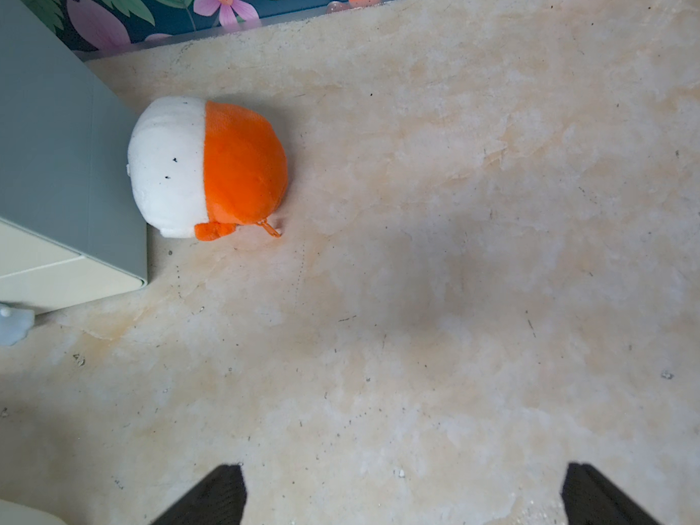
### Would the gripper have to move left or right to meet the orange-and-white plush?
left

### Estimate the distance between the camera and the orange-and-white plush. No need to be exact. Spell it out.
two hundred eight millimetres

